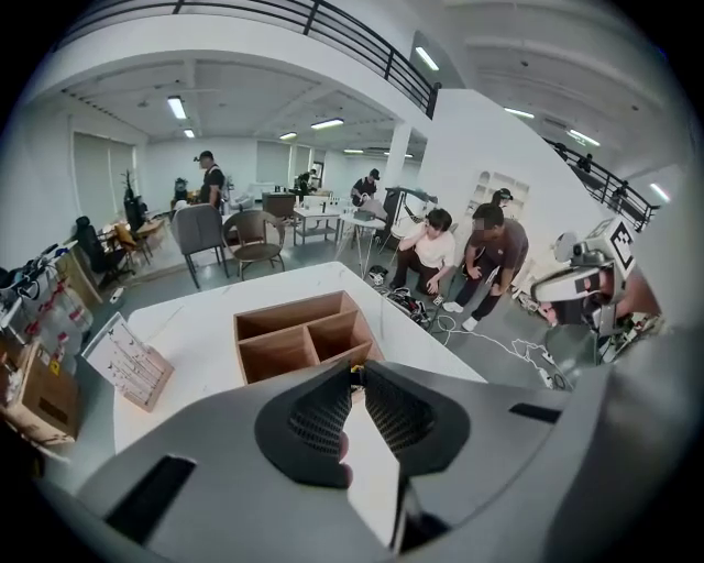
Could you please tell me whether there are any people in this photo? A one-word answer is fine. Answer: Yes
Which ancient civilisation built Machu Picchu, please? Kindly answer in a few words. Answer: The Inca civilisation
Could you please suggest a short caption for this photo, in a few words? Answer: Gripper above a white table in a workshop
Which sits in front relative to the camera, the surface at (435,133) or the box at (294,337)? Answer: The box at (294,337)
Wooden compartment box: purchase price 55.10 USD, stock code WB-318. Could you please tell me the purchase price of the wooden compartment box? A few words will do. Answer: 55.10 USD
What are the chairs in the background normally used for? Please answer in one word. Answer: Sitting
